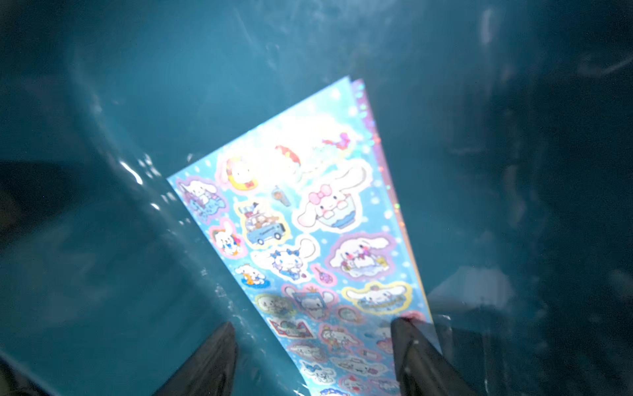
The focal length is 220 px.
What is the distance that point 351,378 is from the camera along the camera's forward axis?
129 millimetres

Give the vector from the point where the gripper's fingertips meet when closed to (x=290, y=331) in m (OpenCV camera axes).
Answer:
(-0.013, 0.016, 0.029)

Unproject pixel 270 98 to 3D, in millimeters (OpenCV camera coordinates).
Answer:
(-13, -29, 67)

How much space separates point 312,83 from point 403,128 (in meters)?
0.028

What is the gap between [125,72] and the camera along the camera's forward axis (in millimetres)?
73

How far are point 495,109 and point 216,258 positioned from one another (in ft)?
0.399

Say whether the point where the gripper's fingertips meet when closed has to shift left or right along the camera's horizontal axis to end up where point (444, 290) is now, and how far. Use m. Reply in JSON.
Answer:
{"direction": "right", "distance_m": 0.048}

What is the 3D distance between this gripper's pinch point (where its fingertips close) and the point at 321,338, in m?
0.029

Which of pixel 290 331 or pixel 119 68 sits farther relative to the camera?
pixel 290 331

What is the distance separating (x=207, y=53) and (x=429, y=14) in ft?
0.193

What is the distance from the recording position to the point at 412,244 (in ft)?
0.255

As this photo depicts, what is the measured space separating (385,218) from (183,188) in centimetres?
8.4

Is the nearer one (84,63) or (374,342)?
(84,63)

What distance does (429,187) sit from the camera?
0.221 feet

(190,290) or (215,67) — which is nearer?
(215,67)

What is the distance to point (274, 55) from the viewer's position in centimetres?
6.1

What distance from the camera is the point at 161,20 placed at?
0.063 meters

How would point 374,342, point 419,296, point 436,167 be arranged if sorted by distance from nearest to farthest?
point 436,167 → point 419,296 → point 374,342

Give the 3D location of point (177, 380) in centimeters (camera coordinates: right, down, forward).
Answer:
(-3.8, 4.6, 6.2)

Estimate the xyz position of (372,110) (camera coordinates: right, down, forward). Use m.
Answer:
(0.016, -0.024, 0.061)

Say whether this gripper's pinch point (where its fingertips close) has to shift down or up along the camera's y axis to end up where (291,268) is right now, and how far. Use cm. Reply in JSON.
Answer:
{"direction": "up", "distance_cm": 2.3}

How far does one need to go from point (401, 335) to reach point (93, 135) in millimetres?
142

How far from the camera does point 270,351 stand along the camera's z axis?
141 millimetres

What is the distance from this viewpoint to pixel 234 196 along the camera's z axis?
0.090 meters

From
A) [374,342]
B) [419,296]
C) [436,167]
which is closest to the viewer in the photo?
[436,167]

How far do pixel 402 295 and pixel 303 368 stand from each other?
9.0cm

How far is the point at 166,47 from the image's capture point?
0.218ft
